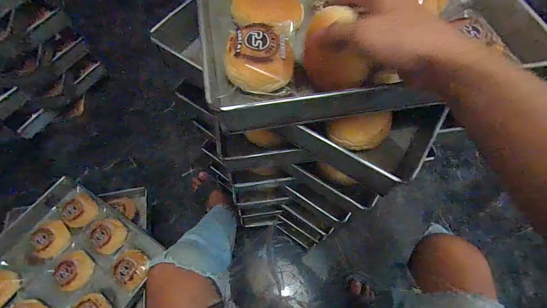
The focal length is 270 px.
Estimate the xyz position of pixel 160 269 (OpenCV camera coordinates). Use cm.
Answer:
(-17.9, 18.3, 42.0)

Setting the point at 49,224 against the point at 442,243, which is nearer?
the point at 442,243

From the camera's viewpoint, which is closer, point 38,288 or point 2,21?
point 38,288

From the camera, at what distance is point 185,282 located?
1.360 ft

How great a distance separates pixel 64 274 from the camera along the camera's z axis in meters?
0.716

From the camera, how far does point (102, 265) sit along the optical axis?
2.474 ft

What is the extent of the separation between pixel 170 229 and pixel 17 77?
73.3 cm

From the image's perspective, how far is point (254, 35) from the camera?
12.56 inches

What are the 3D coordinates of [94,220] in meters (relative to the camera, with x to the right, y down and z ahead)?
(-0.545, 0.203, 0.809)

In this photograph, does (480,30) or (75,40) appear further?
(75,40)

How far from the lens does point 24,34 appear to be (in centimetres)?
86.6

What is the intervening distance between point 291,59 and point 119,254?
75.9cm

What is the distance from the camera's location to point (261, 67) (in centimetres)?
31.0

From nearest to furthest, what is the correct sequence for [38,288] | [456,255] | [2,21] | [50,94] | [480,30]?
[480,30], [456,255], [38,288], [2,21], [50,94]

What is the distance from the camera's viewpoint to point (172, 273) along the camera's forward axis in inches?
16.43

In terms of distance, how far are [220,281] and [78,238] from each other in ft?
1.953

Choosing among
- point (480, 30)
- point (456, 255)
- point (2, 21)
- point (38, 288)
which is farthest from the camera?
point (2, 21)

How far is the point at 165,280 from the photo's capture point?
41.5cm

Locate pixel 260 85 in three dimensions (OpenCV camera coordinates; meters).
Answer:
(-0.015, -0.082, 0.319)

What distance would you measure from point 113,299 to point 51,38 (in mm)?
900

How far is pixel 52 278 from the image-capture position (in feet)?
2.367

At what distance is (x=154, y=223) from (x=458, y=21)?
0.924 meters

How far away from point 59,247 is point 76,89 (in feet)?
2.032
